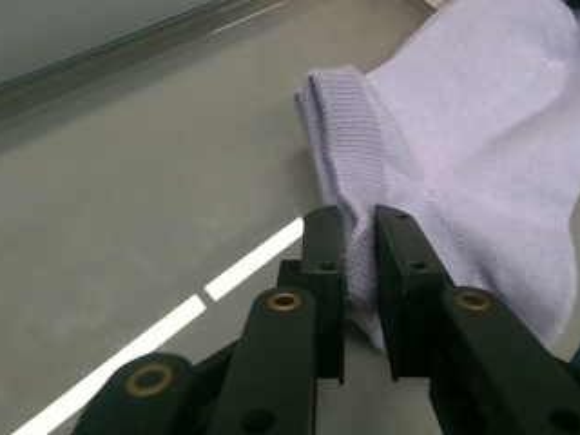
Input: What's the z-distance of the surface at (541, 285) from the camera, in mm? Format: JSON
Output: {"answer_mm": 94}
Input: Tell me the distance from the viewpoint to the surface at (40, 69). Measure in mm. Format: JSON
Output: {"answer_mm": 134}
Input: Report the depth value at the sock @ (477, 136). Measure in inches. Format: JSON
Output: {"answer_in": 5.2}
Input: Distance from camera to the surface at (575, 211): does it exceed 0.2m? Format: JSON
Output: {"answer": false}
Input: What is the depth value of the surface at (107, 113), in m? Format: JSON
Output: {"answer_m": 0.132}
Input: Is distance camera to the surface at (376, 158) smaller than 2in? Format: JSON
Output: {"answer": false}
